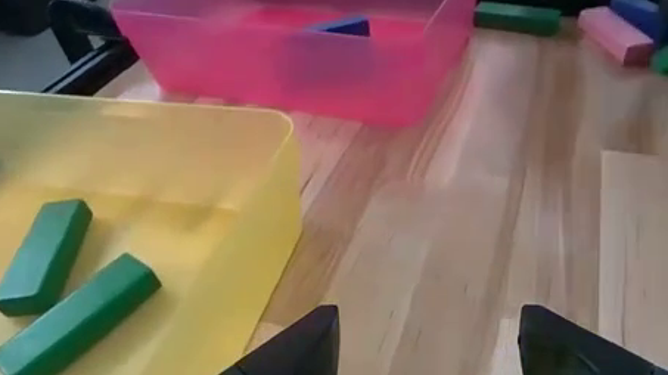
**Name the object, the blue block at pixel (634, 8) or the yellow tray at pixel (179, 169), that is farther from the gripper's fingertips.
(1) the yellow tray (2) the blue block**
2

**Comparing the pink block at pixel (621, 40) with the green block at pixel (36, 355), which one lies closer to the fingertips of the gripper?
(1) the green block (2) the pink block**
1

